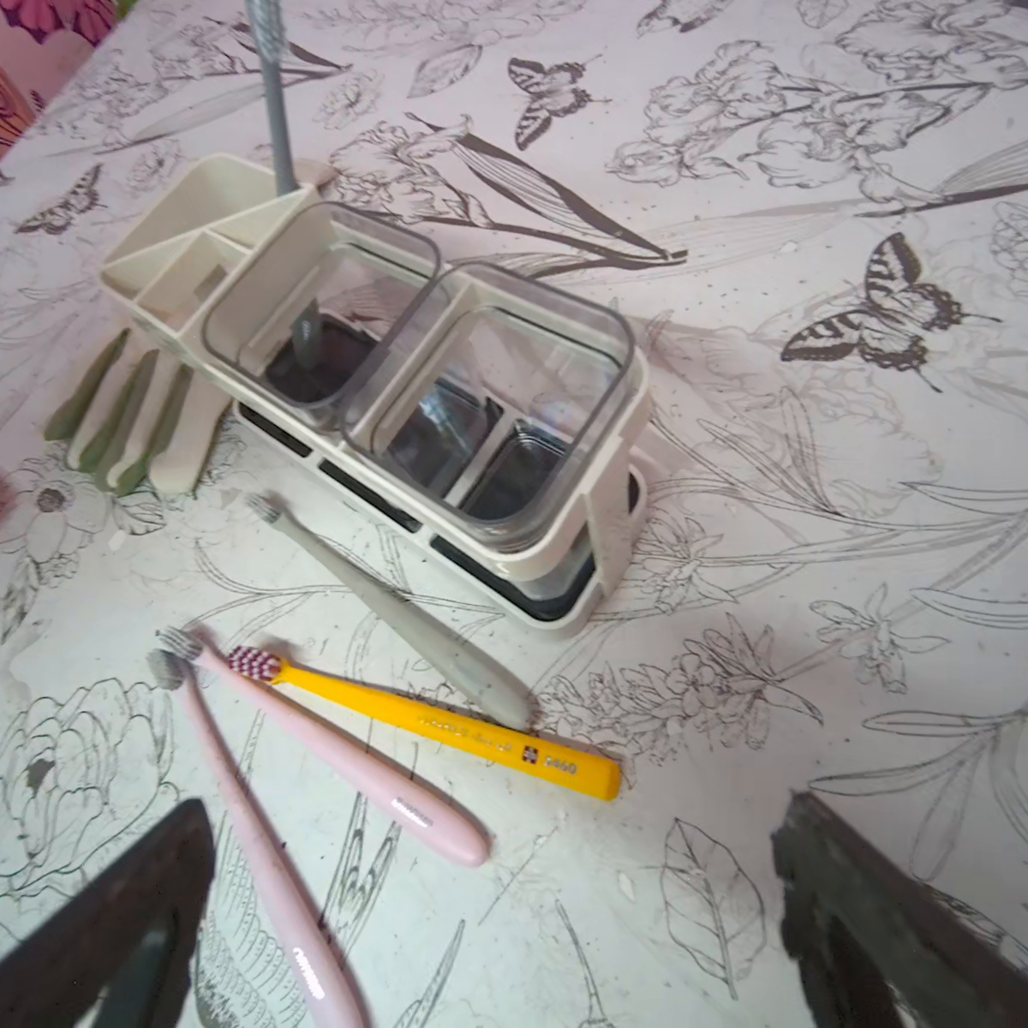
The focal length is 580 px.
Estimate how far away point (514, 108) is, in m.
0.405
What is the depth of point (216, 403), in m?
0.341
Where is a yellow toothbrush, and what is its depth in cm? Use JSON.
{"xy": [550, 762], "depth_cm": 22.5}
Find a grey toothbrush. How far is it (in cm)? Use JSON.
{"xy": [476, 676], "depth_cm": 24.5}
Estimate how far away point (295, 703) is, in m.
0.268
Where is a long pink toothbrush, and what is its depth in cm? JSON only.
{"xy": [414, 804], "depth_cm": 23.2}
